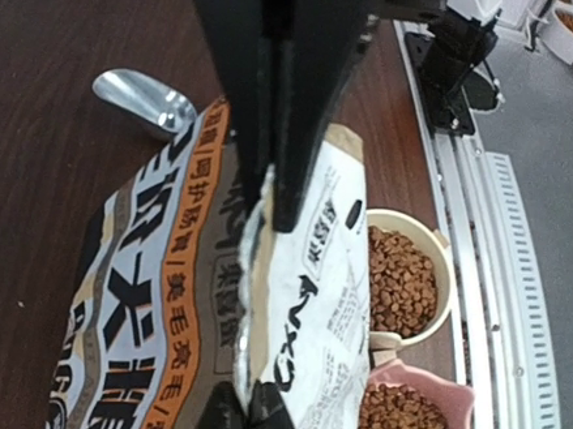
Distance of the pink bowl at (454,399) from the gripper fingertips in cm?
28.6
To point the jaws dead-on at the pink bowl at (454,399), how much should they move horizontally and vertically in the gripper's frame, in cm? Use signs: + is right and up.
(16.6, -19.3)
